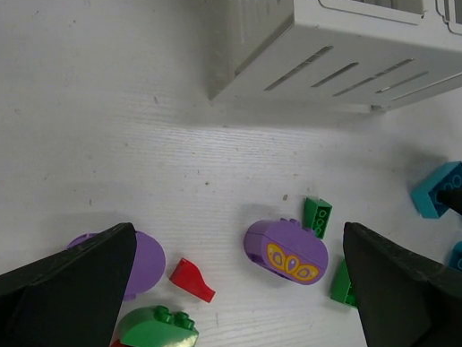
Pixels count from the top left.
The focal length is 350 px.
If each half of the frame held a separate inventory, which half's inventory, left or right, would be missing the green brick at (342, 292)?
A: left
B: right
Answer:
A
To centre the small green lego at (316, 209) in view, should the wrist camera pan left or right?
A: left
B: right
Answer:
B
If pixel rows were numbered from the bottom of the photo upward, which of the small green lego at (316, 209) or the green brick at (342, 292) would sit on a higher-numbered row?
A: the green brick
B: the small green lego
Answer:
B
